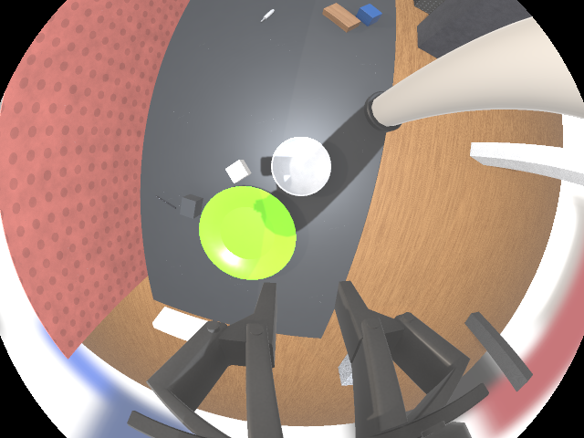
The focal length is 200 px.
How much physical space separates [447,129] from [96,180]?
5.600 ft

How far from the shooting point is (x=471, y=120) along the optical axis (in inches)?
34.05

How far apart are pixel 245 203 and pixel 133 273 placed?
1.745ft

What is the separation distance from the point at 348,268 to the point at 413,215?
0.901m

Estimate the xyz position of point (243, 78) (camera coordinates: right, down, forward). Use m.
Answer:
(-0.103, -0.295, 0.330)

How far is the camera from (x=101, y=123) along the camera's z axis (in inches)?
10.90

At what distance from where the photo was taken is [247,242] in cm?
42.9

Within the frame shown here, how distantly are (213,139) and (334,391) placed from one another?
2.743 metres

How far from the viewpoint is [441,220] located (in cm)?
108.2

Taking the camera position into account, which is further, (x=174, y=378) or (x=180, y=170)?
(x=180, y=170)

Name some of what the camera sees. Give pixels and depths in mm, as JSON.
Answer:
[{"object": "bowl", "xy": [300, 166], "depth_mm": 381}, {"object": "cube", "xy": [238, 171], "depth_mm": 356}, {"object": "plug", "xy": [268, 15], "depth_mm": 270}, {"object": "plate", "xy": [247, 233], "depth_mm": 423}, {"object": "block", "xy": [191, 205], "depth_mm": 372}]

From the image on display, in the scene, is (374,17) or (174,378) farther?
(374,17)

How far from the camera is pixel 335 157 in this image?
37.9cm

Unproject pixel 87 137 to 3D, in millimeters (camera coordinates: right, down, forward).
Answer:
(-479, -191, 245)

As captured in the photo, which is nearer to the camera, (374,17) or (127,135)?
(374,17)

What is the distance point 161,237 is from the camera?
43.4cm

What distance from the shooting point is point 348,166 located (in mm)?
384

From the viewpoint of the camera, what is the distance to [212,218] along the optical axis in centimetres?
40.5
